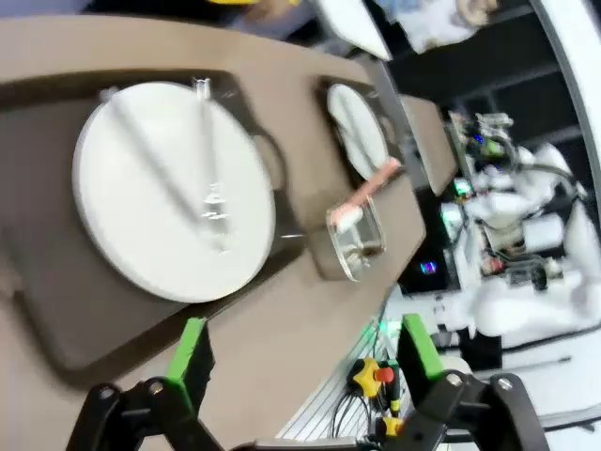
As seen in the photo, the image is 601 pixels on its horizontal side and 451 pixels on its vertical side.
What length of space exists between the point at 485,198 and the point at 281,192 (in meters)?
1.735

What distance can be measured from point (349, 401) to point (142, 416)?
803 mm

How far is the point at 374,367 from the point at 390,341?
0.210m

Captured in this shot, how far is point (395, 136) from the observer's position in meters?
1.074

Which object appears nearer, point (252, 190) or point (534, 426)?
point (534, 426)

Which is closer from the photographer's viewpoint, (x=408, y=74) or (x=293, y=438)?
(x=293, y=438)

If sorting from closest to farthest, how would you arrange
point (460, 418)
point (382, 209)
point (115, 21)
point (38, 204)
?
point (460, 418) < point (38, 204) < point (115, 21) < point (382, 209)

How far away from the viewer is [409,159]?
73.91 inches

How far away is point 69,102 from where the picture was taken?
0.275 meters

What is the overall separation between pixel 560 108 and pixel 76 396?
458.5 cm

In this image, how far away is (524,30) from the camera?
2835 millimetres

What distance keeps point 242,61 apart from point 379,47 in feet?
3.506

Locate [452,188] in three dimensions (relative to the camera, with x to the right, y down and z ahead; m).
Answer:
(1.107, -0.306, 2.305)

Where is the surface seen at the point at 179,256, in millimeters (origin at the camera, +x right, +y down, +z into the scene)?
(-124, 26, 339)

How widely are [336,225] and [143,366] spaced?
363 millimetres

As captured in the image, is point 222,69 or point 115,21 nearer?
point 115,21

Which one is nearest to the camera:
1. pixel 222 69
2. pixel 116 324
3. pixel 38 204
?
pixel 38 204

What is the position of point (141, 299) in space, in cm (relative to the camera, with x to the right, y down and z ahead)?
(-15.6, 6.8, 30.8)

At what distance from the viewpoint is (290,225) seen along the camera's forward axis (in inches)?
19.46

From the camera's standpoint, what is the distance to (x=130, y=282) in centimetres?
30.2

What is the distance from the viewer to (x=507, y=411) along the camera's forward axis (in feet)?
0.284

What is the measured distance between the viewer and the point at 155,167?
335mm

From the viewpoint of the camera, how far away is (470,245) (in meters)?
2.319
